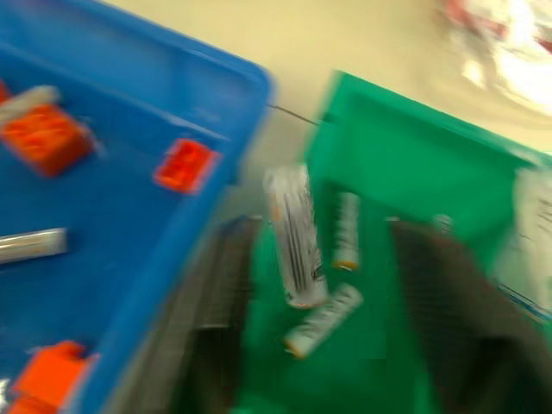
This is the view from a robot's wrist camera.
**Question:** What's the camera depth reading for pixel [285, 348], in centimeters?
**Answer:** 18 cm.

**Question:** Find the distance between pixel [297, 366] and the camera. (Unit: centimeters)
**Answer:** 18 cm.

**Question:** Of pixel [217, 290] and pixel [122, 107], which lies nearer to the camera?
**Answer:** Pixel [217, 290].

